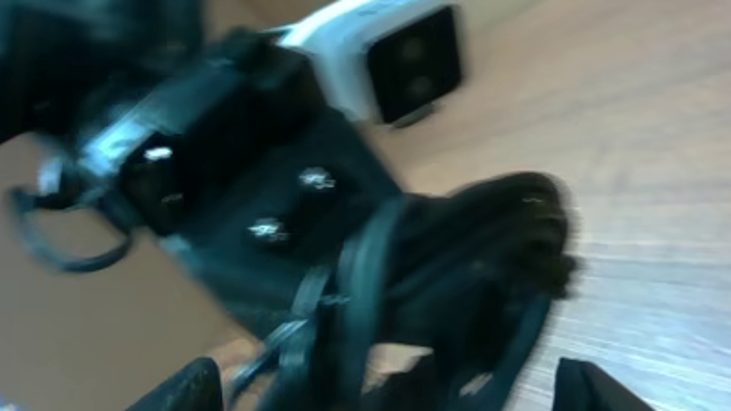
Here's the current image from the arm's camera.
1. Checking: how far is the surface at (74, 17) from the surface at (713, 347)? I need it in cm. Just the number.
30.5
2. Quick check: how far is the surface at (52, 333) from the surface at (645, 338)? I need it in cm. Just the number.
80.1
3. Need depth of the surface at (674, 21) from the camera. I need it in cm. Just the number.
47.4
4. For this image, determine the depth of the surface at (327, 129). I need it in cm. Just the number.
18.2
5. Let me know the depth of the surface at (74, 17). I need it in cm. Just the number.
21.1
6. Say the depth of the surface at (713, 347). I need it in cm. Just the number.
27.5
